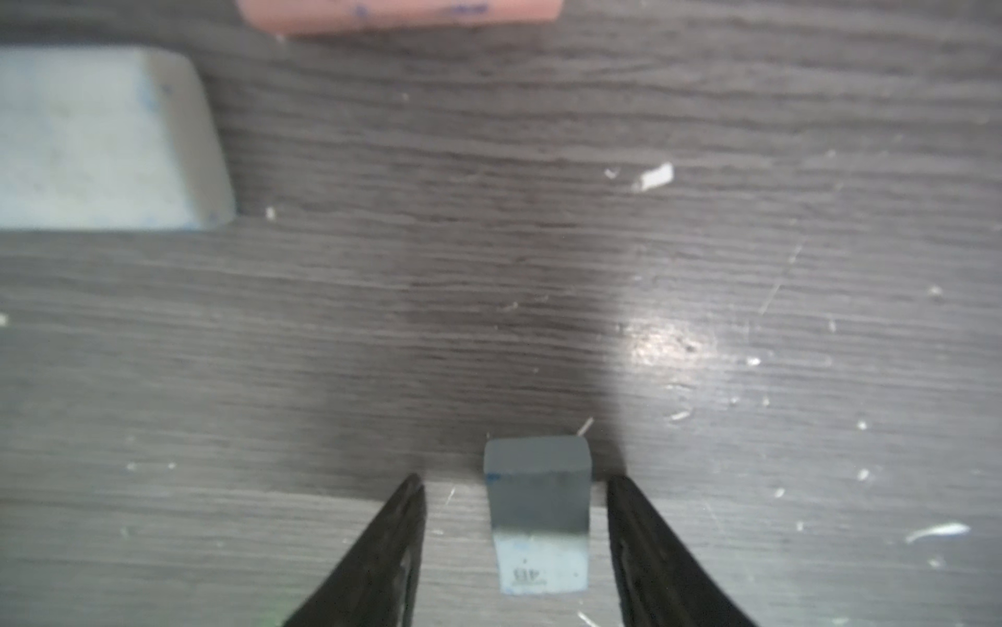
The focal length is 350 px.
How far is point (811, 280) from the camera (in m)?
0.07
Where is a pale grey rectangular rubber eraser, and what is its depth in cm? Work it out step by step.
Pixel: (537, 471)
Endpoints: (491, 517), (588, 513)
Size in the image = sqrt((588 - 491)^2 + (517 - 513)^2) = 97 px
Actual size ≈ 2.3 cm
Distance from the camera = focal length * actual size / size in the image = 350 * 2.3 / 97 = 8.3 cm
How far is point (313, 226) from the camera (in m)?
0.07
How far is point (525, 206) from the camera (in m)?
0.07
